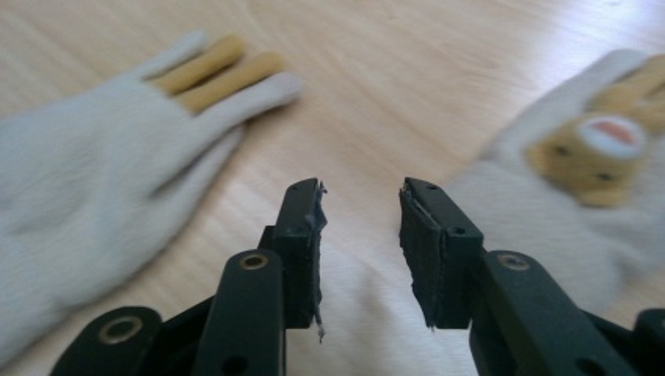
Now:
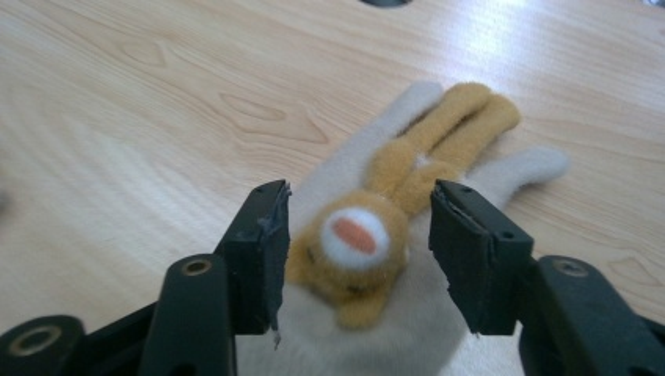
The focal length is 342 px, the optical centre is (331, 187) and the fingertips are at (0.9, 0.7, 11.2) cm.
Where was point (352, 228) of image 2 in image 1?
[613, 127]
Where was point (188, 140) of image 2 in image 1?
[424, 73]
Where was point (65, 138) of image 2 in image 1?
[331, 60]
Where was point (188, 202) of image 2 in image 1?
[430, 115]
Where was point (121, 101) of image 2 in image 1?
[366, 39]
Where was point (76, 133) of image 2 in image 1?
[336, 56]
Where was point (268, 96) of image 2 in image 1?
[482, 49]
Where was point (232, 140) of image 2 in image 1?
[457, 78]
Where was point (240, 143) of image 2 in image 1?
[464, 81]
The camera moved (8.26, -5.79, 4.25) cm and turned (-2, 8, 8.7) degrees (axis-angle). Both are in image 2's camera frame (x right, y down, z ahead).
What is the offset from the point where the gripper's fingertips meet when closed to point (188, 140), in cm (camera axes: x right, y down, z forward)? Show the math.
Same point in image 1: (424, 73)
Lens distortion: small
Corrected for the turn = (424, 73) rotated by (2, -8, -8.7) degrees = (357, 53)
Disparity in x = 357 − 188 = 169 px
Pixels from centre = 357 − 331 = 26 px
Depth = (focal length × move right − pixels from centre × move ahead) / disparity = (342 × 8.26 − 26 × 4.25) / 169 = (2824.92 − 110.5) / 169 = 2714.42 / 169 = 16.1 cm
Right of the camera = (x − centre x) × depth / focal length = (188 − 331) × 16.1 / 342 = -6.7 cm
Down from the camera = (y − centre y) × depth / focal length = (140 − 187) × 16.1 / 342 = -2.2 cm
From the fingertips = (right, down, depth) − fingertips = (-6.7, -2.2, 16.1) − (0.9, 0.7, 11.2) = (-7.6, -2.9, 4.9) cm
If I closed now, would that point be between the fingertips? no
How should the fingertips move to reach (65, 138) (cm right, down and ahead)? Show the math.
Same point in image 1: (331, 60)
Lens distortion: small
Corrected for the turn = (331, 60) rotated by (2, -8, -8.7) degrees = (262, 50)
Disparity in x = 262 − 65 = 197 px
Pixels from centre = 262 − 331 = -69 px
Depth = (focal length × move right − pixels from centre × move ahead) / disparity = (342 × 8.26 − (-69) × 4.25) / 197 = (2824.92 − (-293.25)) / 197 = 3118.17 / 197 = 15.8 cm
Right of the camera ≈ -12.5 cm
Down from the camera ≈ -2.3 cm
From the fingertips = (right, down, depth) − fingertips = (-12.5, -2.3, 15.8) − (0.9, 0.7, 11.2) = (-13.4, -3.0, 4.6) cm
If I closed now, would that point be between the fingertips? no
